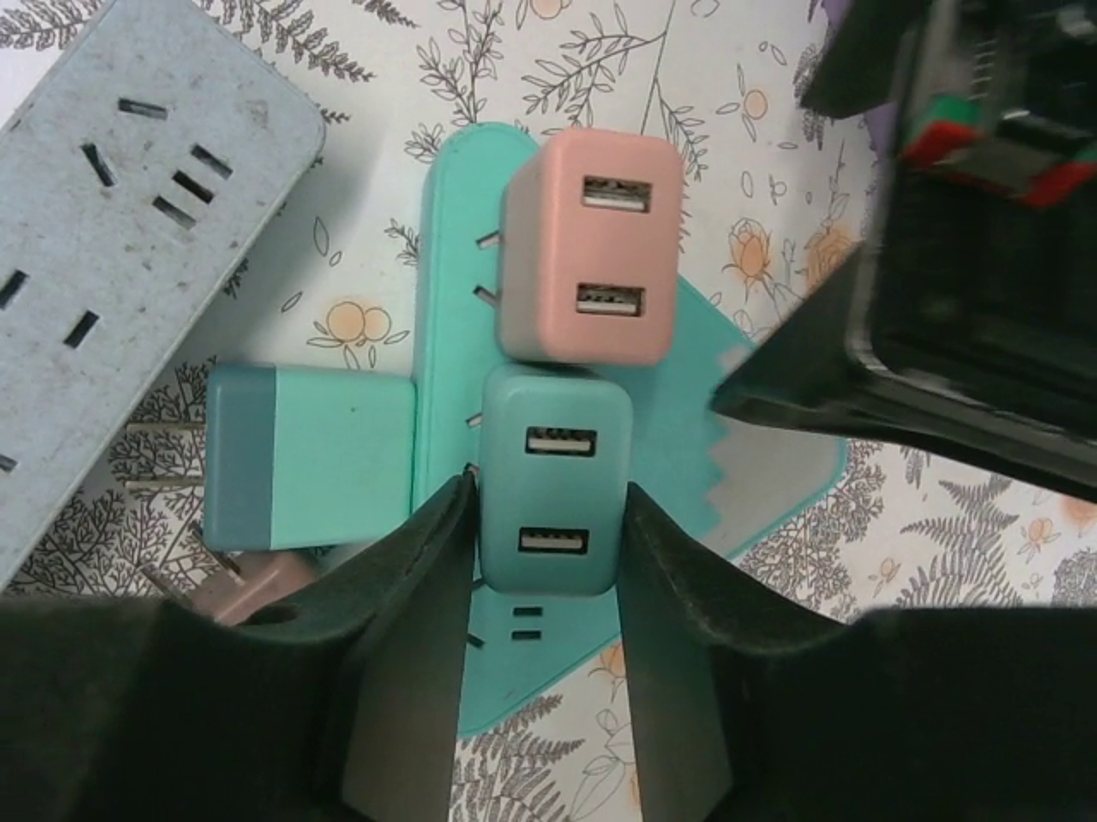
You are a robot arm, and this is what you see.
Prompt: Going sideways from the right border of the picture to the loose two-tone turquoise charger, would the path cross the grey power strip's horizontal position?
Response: No

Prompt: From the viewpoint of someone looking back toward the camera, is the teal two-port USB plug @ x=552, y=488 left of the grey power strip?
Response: Yes

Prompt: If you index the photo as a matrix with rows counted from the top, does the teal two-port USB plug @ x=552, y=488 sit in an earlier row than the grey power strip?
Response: No

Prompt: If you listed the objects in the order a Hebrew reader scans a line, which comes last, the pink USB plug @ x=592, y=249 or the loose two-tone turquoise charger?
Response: The loose two-tone turquoise charger

